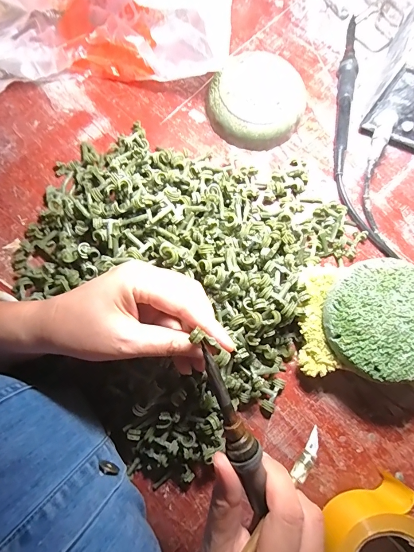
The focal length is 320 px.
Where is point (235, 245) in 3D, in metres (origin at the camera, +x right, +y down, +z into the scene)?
(0.027, -0.029, 0.309)

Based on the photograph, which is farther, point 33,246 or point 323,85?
point 323,85

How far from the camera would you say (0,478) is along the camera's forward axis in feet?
0.609

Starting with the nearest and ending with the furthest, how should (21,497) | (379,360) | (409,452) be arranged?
(21,497) < (379,360) < (409,452)

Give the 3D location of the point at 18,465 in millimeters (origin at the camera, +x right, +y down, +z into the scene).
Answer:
(-112, 113, 192)

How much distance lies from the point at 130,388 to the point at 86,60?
0.371 m

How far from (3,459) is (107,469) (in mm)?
74

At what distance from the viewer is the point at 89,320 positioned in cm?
21.1

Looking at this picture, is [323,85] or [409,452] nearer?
[409,452]

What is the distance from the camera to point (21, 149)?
0.363 meters

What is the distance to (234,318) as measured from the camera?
0.286 metres

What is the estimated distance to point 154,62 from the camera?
1.170ft

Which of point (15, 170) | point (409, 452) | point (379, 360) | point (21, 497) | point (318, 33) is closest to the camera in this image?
point (21, 497)

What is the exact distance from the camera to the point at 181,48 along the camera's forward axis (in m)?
0.354

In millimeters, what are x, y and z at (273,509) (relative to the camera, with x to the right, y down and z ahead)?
(40, 140, 194)

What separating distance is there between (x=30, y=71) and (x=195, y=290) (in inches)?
12.32

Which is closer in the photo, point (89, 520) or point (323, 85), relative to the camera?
point (89, 520)

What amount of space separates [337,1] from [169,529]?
625mm

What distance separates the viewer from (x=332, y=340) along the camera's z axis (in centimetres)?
28.1

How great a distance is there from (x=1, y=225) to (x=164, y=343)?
247 millimetres

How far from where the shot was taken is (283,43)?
400mm

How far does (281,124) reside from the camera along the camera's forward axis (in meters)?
0.346

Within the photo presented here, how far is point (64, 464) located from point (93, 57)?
0.406 metres
